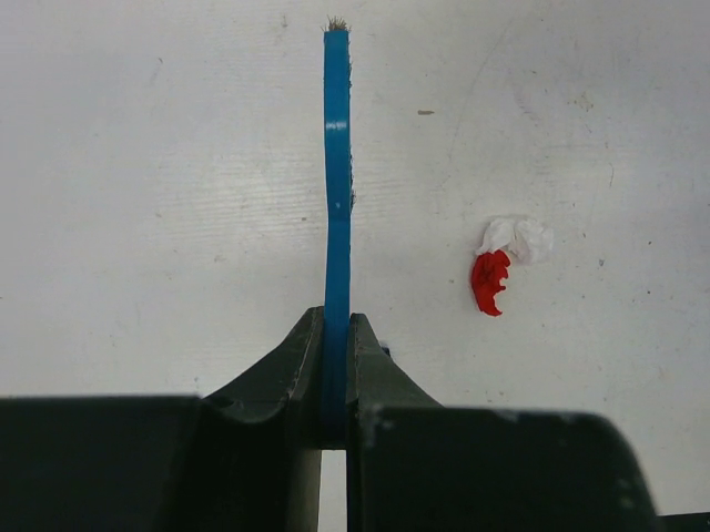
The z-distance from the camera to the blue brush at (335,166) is 14 centimeters.
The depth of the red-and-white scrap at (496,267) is 33 centimeters.
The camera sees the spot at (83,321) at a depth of 33 centimeters.
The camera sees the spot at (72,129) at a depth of 32 centimeters.
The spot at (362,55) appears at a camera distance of 33 centimeters.
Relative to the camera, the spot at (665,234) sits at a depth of 35 centimeters.
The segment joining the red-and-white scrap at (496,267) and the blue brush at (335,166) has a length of 22 centimeters.
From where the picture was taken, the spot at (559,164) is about 34 centimeters away.
